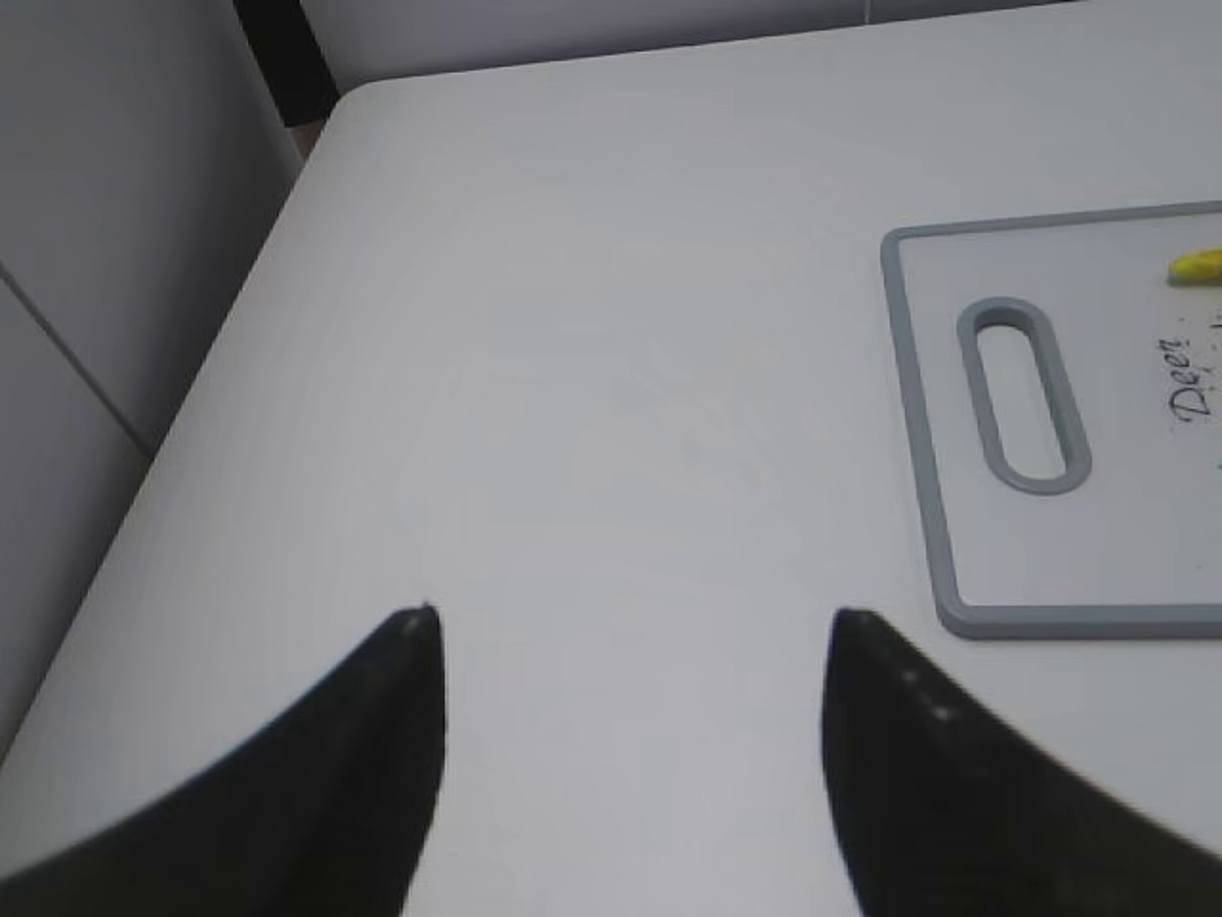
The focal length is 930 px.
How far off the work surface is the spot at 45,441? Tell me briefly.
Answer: It's 4.3 cm up.
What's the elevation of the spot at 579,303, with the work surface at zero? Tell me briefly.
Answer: Its height is 0.0 cm.
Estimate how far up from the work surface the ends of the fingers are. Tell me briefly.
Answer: The tips are 22.5 cm up.
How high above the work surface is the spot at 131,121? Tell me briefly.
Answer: It's 9.0 cm up.
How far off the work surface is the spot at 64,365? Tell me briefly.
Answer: It's 5.4 cm up.
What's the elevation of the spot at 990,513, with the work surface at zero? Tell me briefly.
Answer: It's 0.0 cm up.
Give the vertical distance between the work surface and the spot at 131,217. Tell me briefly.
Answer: Its height is 6.1 cm.
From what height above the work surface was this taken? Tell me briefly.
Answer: The camera is at 33.7 cm.
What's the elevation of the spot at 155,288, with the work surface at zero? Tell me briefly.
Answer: It's 2.5 cm up.
